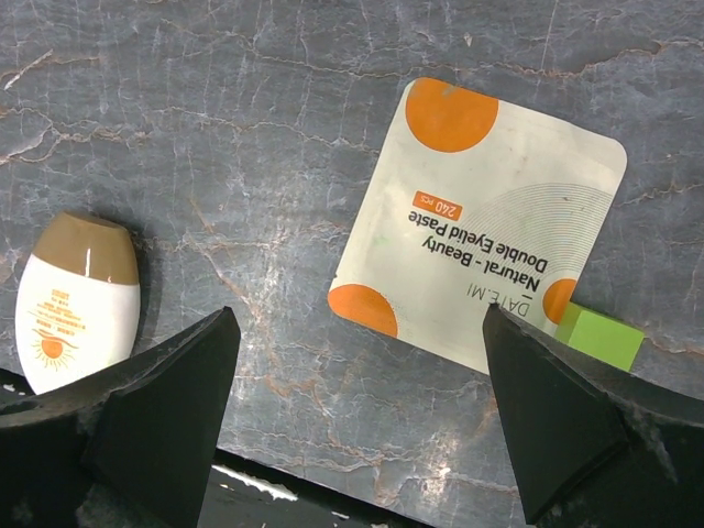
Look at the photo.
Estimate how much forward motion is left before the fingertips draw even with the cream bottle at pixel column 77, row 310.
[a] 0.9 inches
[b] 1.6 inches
[b]
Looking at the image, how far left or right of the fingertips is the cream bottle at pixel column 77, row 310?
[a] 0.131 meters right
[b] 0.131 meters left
[b]
